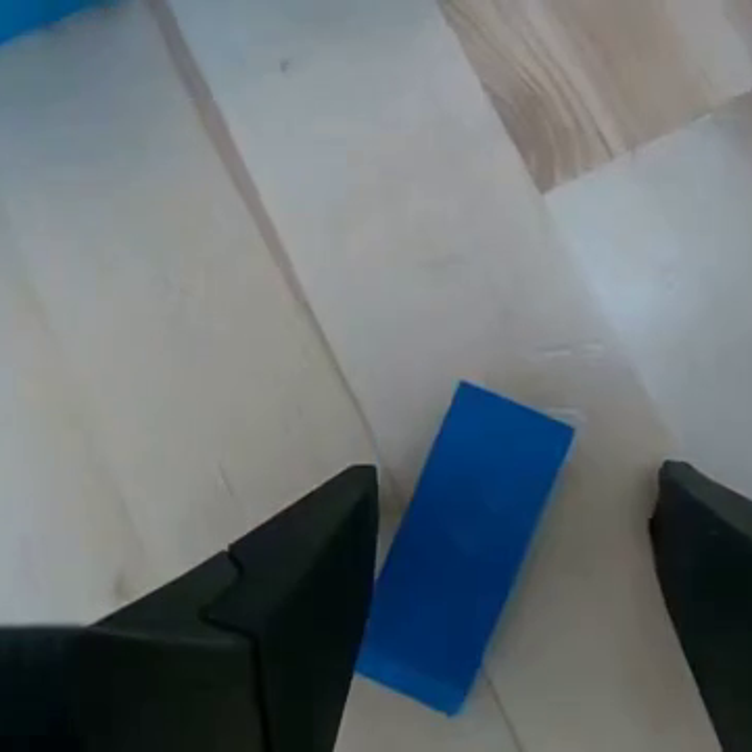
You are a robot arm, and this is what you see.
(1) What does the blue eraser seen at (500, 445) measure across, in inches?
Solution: 0.7 inches
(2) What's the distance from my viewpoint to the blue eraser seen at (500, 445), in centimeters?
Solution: 10.3 centimeters
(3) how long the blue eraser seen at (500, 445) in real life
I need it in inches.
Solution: 1.8 inches
